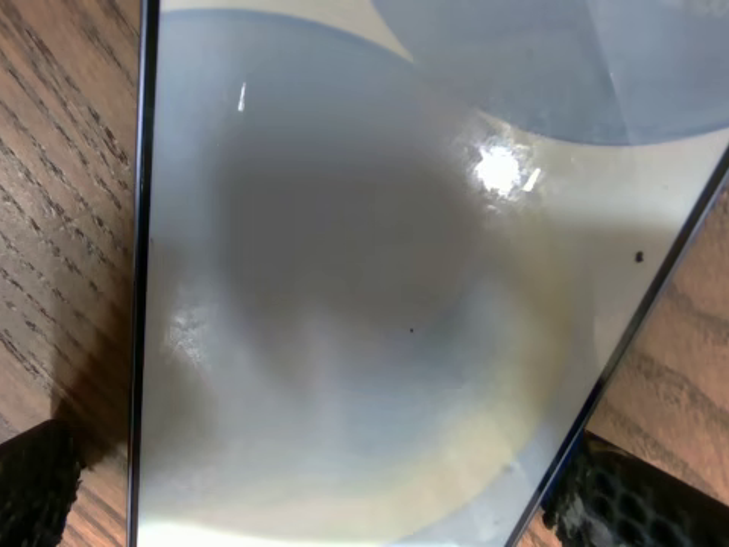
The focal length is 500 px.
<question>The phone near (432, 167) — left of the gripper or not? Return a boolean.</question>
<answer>False</answer>
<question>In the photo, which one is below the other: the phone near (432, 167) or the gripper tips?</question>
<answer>The gripper tips</answer>
